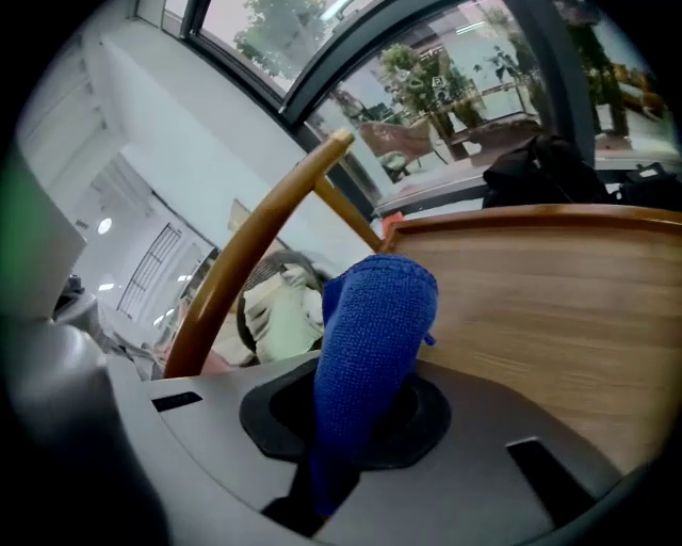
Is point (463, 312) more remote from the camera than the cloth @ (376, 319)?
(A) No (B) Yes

(B) Yes

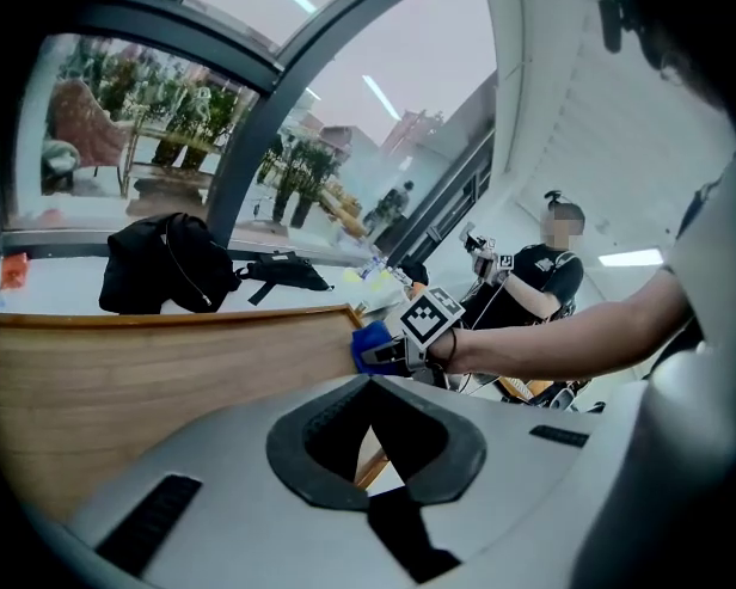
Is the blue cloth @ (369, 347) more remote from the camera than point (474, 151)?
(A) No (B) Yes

(A) No

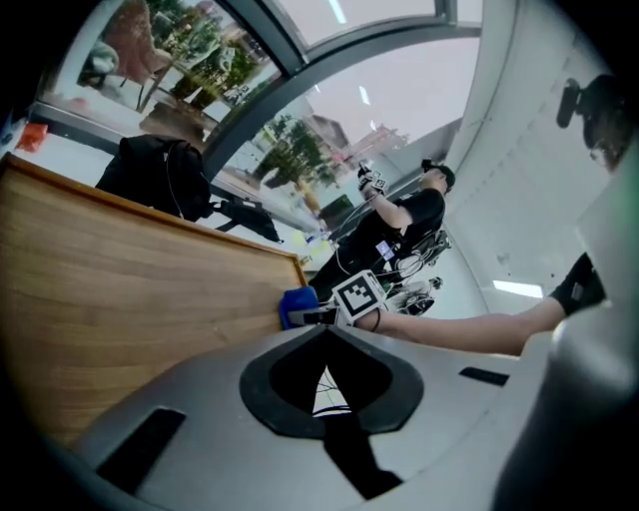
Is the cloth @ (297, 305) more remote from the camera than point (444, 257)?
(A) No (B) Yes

(A) No

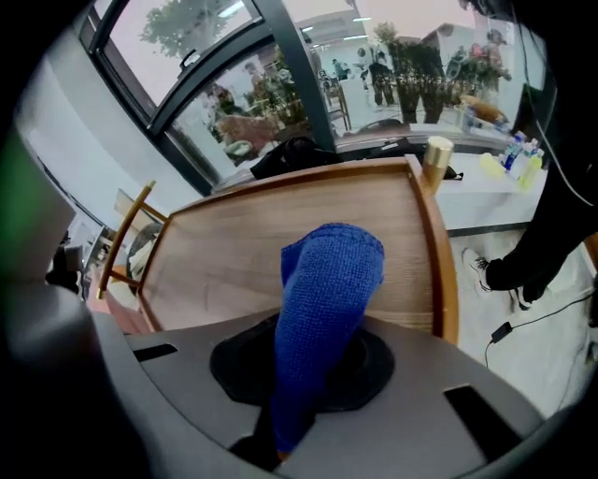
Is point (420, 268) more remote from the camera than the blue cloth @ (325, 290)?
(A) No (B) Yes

(B) Yes

